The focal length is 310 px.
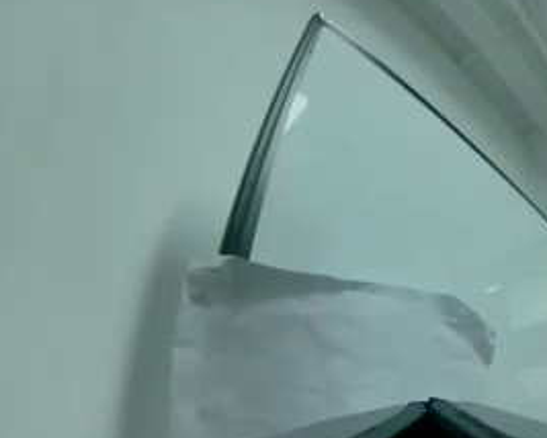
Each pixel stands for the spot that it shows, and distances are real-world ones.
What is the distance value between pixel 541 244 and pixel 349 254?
65.7cm

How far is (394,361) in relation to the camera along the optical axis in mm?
228

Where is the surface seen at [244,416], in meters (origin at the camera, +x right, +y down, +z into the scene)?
(-0.026, 0.120, 0.182)

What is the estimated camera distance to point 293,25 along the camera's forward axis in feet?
3.462

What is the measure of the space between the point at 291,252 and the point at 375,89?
1.060ft

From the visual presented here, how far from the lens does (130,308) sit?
1.561 ft

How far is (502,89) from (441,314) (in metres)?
2.836

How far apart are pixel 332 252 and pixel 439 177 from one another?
26.7 centimetres

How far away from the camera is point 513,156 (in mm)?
1829

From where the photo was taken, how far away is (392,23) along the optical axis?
5.380ft

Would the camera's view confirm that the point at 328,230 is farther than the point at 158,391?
No

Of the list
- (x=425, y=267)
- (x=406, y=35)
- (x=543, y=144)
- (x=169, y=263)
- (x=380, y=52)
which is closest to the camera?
(x=425, y=267)

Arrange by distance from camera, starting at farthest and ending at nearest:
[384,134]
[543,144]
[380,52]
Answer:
[543,144]
[380,52]
[384,134]

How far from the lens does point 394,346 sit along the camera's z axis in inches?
9.15

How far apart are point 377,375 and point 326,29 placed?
48.2 centimetres

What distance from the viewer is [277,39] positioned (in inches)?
38.06

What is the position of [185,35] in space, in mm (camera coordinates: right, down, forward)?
(-246, -448, 782)

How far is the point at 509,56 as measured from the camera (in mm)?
1690

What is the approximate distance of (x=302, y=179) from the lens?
0.296 meters

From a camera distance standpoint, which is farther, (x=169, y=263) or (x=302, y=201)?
(x=169, y=263)

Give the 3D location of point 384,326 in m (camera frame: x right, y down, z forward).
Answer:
(0.087, 0.090, 0.237)

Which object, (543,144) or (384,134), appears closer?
(384,134)

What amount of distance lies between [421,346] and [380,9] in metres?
2.025
